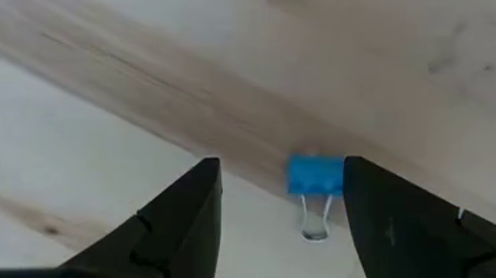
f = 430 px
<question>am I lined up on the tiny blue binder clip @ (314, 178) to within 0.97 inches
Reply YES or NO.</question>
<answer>YES.</answer>
